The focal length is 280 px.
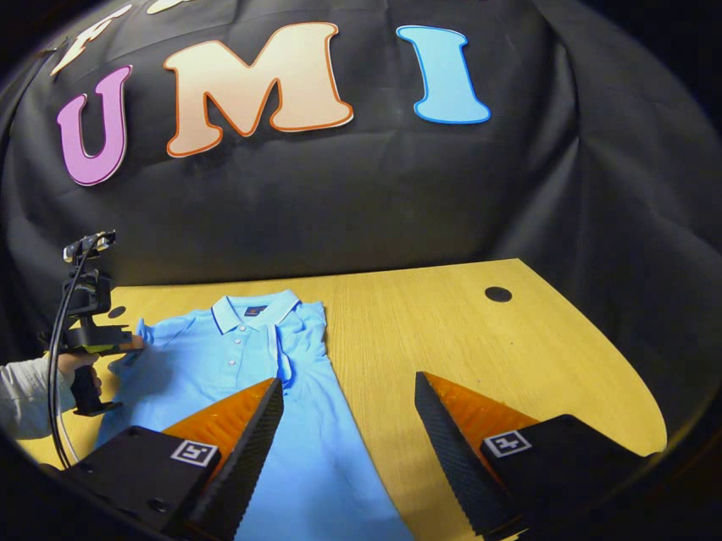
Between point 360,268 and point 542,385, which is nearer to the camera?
point 542,385

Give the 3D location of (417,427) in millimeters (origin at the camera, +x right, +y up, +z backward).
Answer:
(67, -204, -256)

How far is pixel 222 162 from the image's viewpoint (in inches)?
16.54

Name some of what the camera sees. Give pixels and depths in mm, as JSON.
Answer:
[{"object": "shirt", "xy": [209, 367], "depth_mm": 338}]

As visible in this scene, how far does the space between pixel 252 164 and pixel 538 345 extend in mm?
604

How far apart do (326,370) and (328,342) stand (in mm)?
69

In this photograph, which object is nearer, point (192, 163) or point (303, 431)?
point (303, 431)

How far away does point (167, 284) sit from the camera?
0.571 metres

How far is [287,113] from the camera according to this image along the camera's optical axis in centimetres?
39.2

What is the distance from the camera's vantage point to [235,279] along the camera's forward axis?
0.585 m

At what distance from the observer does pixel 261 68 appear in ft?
1.089

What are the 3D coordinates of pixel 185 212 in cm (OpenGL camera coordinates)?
(-36.2, 13.6, -46.2)

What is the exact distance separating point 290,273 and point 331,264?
96 mm

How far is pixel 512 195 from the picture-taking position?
0.546 meters

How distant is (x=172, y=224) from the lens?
1.551 feet

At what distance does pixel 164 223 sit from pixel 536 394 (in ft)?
2.461

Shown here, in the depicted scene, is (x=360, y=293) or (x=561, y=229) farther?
(x=561, y=229)

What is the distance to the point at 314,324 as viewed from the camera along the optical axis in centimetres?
42.9
